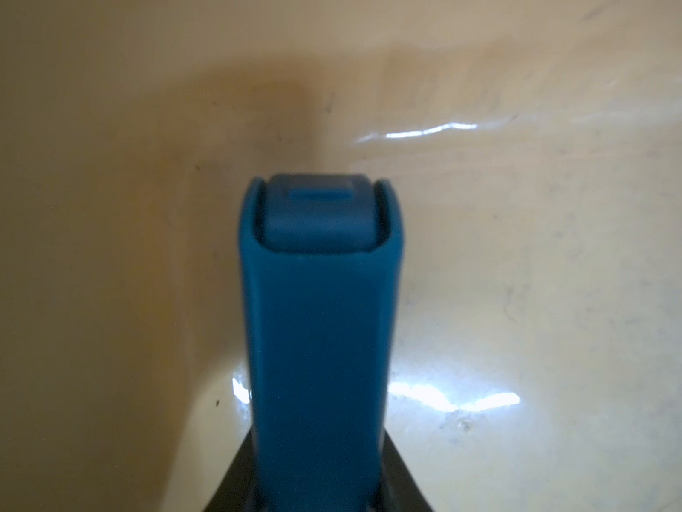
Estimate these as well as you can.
Prompt: Which is closer to the camera if you compare the spot at pixel 481,188 and the spot at pixel 645,417?
[1] the spot at pixel 481,188
[2] the spot at pixel 645,417
Response: [1] the spot at pixel 481,188

Prompt: Which has the lower depth value, the spot at pixel 350,469 or the spot at pixel 354,159?
[1] the spot at pixel 350,469
[2] the spot at pixel 354,159
Response: [1] the spot at pixel 350,469

Prompt: Camera-to-spot at pixel 596,244 range?
[1] 5.6 cm
[2] 9.8 cm
[3] 17.2 cm
Response: [2] 9.8 cm

Prompt: The spot at pixel 451,267 — depth?
[1] 9.7 cm
[2] 4.9 cm
Response: [1] 9.7 cm

Prompt: Camera-to-spot at pixel 538,343 range?
[1] 20.1 cm
[2] 5.6 cm
[3] 10.6 cm
[4] 3.0 cm
Response: [3] 10.6 cm

Prompt: Kindly provide the distance between the spot at pixel 538,343 and the spot at pixel 645,417.
[1] 5.2 cm
[2] 0.9 cm
[3] 3.0 cm
[4] 1.7 cm
Response: [1] 5.2 cm

Prompt: Now find how far the spot at pixel 354,159 is from the spot at pixel 481,188.
[1] 2.4 cm
[2] 3.9 cm
Response: [2] 3.9 cm

